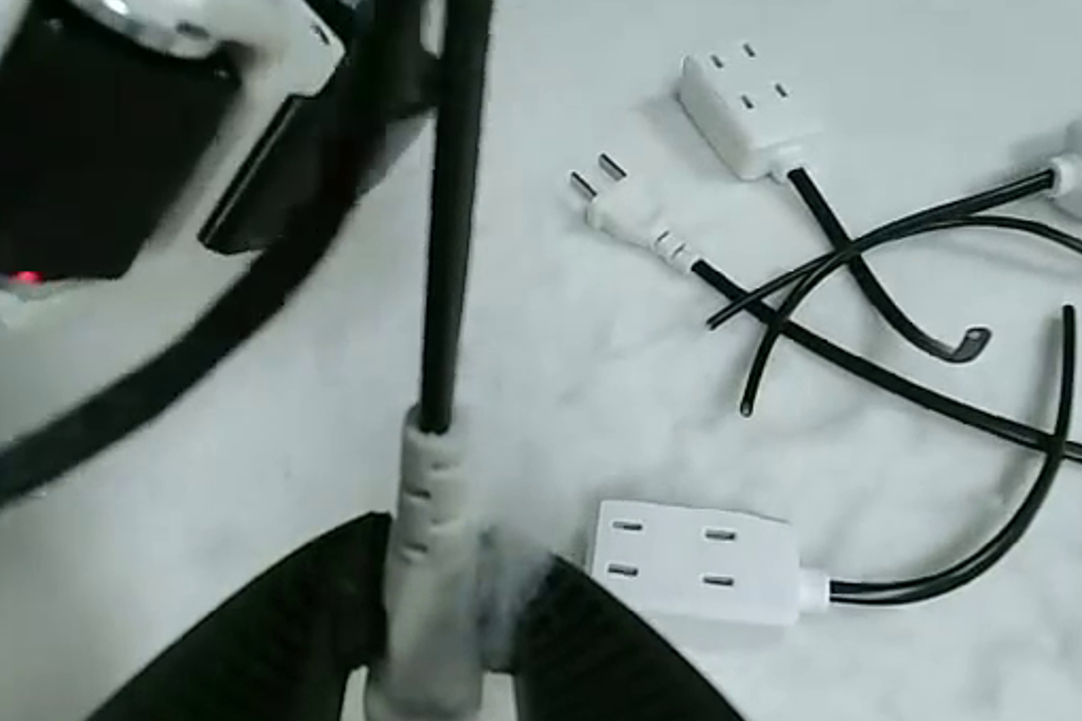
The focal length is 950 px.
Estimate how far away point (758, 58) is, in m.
0.313
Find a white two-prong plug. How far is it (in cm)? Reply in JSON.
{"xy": [626, 215], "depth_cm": 30.0}
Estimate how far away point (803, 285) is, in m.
0.278
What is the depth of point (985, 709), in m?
0.216
